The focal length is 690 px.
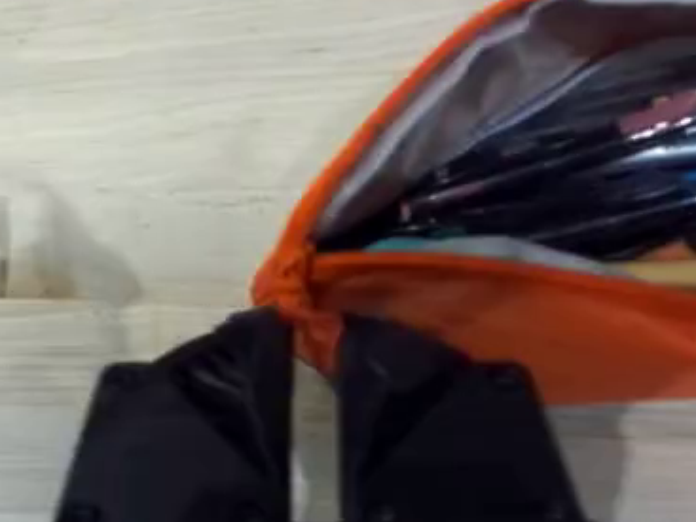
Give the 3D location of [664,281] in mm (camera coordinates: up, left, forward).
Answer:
(-6, -95, 214)

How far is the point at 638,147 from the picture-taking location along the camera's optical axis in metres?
0.216

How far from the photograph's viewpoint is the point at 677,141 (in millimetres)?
215

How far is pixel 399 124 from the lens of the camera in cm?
20.3

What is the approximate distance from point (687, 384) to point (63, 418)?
0.772 ft

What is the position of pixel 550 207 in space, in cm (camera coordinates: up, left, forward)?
(1.7, -6.3, 22.1)

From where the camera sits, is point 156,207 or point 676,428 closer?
point 676,428

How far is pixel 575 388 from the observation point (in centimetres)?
22.0

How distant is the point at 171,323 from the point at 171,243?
0.033 m

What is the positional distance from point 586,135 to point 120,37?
200mm

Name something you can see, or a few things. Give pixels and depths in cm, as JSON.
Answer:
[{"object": "bag", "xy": [605, 333], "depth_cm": 20.5}]

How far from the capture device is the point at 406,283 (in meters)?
0.200

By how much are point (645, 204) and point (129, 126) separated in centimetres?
20.4

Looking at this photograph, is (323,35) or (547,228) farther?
(323,35)

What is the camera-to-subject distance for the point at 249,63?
0.942 feet

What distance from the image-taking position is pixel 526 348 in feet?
0.688

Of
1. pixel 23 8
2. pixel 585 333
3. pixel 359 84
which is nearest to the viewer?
pixel 585 333

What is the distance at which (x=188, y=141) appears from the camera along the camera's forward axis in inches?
11.37
